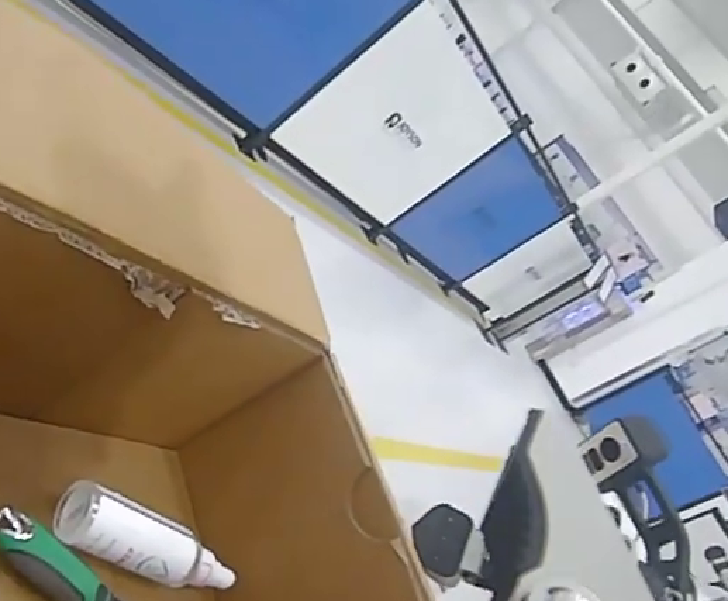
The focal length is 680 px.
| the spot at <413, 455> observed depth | 301.2 cm |
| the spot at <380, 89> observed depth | 352.1 cm |
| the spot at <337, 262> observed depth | 360.6 cm |
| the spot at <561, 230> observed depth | 532.3 cm |
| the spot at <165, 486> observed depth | 47.8 cm |
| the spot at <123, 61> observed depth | 265.7 cm |
